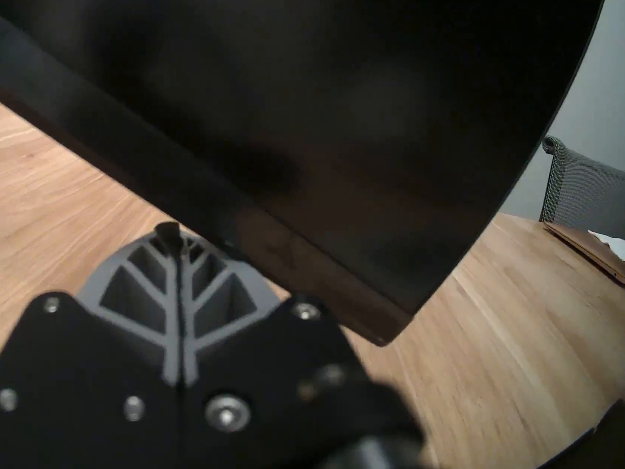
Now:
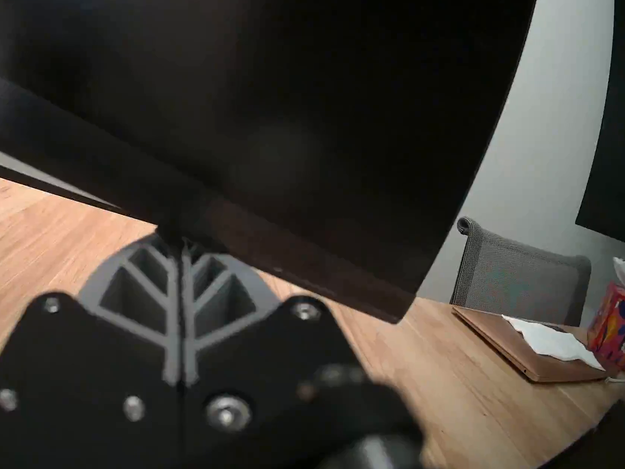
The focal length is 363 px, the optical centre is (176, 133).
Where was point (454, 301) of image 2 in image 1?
[543, 218]
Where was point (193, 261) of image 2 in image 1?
on the gripper
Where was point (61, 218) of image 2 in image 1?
hidden
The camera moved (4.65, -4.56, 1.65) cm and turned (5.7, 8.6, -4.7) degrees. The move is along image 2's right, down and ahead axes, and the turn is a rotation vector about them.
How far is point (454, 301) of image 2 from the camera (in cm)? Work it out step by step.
Same point in image 1: (543, 218)
Lens distortion: too large to triangulate
Estimated depth ≈ 59.0 cm
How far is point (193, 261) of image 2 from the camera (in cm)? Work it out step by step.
Same point in image 1: it moves with the camera, so can't triangulate
Estimated depth ≈ 10.1 cm
